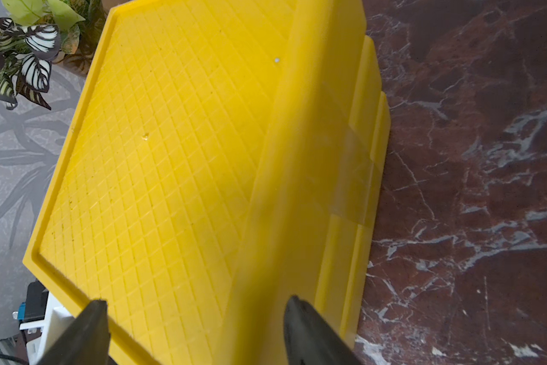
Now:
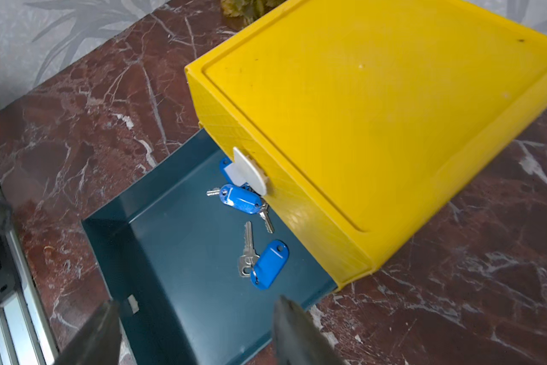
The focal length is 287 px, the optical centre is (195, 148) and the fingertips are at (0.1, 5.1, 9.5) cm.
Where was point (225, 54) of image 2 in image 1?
[48, 215]
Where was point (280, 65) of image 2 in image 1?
[88, 193]
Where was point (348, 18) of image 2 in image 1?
[124, 86]
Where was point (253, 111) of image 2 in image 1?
[80, 273]
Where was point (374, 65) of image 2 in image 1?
[155, 124]
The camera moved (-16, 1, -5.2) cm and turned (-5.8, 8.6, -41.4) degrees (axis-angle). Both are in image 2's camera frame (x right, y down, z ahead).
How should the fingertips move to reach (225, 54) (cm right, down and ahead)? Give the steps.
Match in image 1: (48, 215)
Lens distortion: small
Corrected for the turn = (48, 215) rotated by (5.8, -8.6, 41.4) degrees = (-6, 52)
Parallax in x = -6 − 225 = -231 px
Pixels from centre = -6 − 195 = -201 px
Depth = (focal length × move right − pixels from centre × move ahead) ÷ parallax = (287 × (-16) − (-201) × (-5.2)) ÷ (-231) = (-4592 − 1045.2) ÷ (-231) = -5637.2 ÷ (-231) = 24.4 cm
Right of the camera ≈ 2.5 cm
Down from the camera ≈ -7.4 cm
Offset = (right, down, depth) − fingertips = (2.5, -7.4, 24.4) − (0.1, 5.1, 9.5) = (2.4, -12.5, 14.9) cm
Between the fingers? no
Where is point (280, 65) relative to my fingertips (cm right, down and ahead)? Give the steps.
Match in image 1: (88, 193)
Lens distortion: small
Corrected for the turn = (88, 193) rotated by (5.8, -8.6, 41.4) degrees = (46, 65)
Parallax in x = 46 − 280 = -234 px
Pixels from centre = 46 − 195 = -149 px
Depth = (focal length × move right − pixels from centre × move ahead) ÷ parallax = (287 × (-16) − (-149) × (-5.2)) ÷ (-234) = (-4592 − 774.8) ÷ (-234) = -5366.8 ÷ (-234) = 22.9 cm
Right of the camera ≈ 6.8 cm
Down from the camera ≈ -6.1 cm
Offset = (right, down, depth) − fingertips = (6.8, -6.1, 22.9) − (0.1, 5.1, 9.5) = (6.7, -11.2, 13.4) cm
Between the fingers? no
